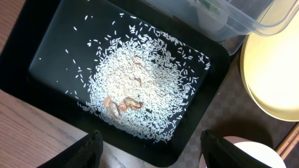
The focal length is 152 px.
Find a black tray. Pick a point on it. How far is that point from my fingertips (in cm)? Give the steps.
Where the fingertips would meet: at (149, 137), depth ≈ 9.5 cm
Black tray: at (52, 42), depth ≈ 23.0 cm
Ahead = object depth - fingertip depth = 23.0 - 9.5 = 13.5 cm
Right of the fingertips ≈ -15.0 cm
Down from the fingertips ≈ -9.8 cm
Total distance = √(ahead² + right² + down²) = √(13.5² + (-15.0)² + (-9.8)²) = 22.4 cm
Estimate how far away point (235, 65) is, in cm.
23.9
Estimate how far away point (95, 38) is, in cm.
23.1
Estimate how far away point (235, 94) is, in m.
0.243
